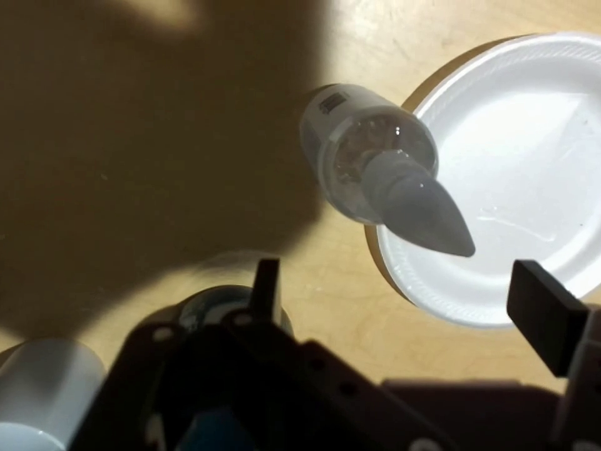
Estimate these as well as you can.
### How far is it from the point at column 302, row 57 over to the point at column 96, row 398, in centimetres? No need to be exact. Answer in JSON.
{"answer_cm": 24}

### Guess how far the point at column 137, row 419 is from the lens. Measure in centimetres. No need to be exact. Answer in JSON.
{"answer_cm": 8}

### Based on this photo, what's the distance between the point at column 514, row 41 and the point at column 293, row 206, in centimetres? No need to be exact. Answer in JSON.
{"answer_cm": 17}

